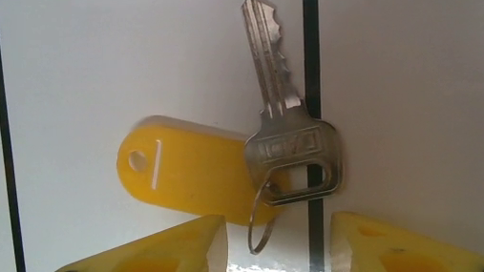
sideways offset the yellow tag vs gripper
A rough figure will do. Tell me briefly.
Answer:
3 cm to the left, approximately.
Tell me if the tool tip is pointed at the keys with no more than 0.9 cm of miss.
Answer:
No
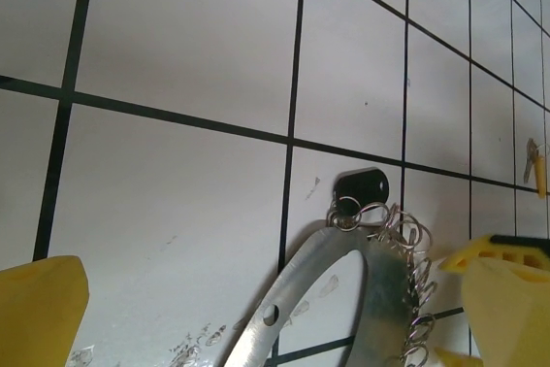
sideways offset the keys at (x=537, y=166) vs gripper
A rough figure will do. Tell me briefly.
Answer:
29 cm to the right, approximately.
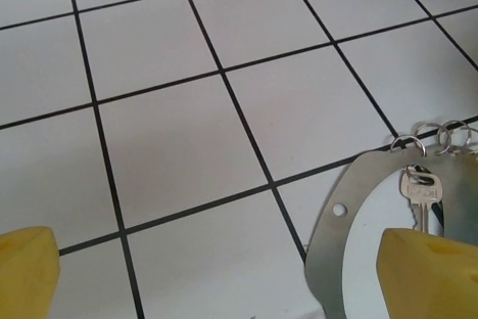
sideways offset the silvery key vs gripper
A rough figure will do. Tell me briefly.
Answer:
13 cm to the right, approximately.
